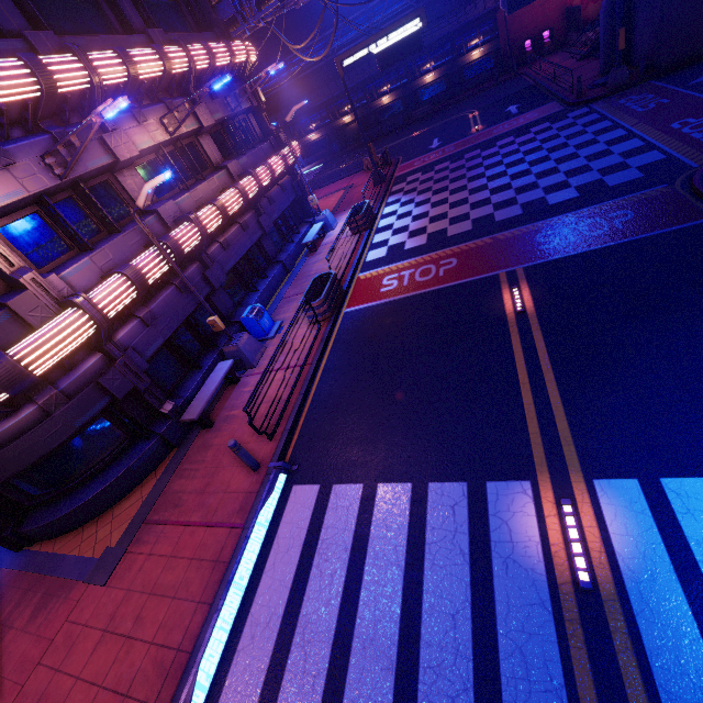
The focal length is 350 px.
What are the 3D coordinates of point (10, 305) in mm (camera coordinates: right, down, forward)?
(-7383, -987, 7609)

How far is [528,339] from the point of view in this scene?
27.2 ft

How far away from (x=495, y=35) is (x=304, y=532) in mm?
47791

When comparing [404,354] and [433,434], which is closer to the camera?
[433,434]

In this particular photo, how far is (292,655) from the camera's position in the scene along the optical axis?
5484mm

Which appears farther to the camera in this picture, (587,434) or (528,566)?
(587,434)

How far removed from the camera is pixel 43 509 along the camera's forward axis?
9.69m

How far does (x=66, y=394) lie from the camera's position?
8656 millimetres

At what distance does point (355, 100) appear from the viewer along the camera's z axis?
4134 centimetres

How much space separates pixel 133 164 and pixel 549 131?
19.7 m

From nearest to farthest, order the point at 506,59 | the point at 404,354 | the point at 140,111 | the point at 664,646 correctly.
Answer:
the point at 664,646
the point at 404,354
the point at 140,111
the point at 506,59

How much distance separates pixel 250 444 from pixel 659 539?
8224 mm

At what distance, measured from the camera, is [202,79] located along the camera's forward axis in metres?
14.4

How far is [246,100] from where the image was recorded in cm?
1750

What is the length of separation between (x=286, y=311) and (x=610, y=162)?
13698 millimetres

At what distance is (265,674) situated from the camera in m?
5.44

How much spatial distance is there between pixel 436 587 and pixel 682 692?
9.05ft

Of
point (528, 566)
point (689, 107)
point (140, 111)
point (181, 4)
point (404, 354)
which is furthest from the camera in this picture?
point (181, 4)

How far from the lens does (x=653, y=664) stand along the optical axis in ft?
13.0

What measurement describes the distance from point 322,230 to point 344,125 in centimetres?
3150

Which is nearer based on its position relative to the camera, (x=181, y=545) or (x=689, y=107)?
(x=181, y=545)

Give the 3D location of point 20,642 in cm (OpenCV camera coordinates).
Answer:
(-717, 629, 761)

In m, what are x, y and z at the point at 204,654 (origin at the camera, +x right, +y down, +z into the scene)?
(-2.45, 5.05, 5.87)
